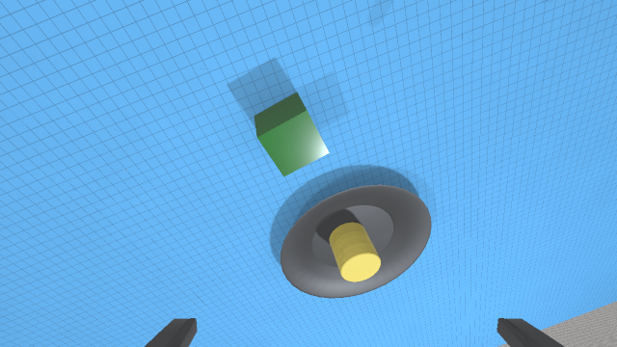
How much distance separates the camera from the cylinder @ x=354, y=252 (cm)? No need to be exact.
28
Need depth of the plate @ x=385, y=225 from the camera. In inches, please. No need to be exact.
13
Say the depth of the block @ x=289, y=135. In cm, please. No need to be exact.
21
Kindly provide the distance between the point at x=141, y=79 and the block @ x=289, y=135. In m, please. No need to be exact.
0.11
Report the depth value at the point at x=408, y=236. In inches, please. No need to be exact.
13
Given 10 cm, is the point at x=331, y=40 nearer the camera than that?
no
